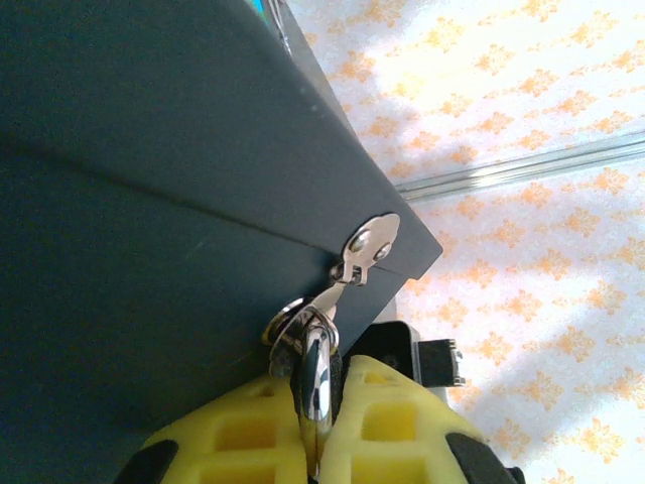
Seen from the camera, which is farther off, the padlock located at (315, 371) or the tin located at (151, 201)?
the padlock
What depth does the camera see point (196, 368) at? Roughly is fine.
about 0.07 m
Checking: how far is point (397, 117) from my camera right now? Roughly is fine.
about 0.68 m
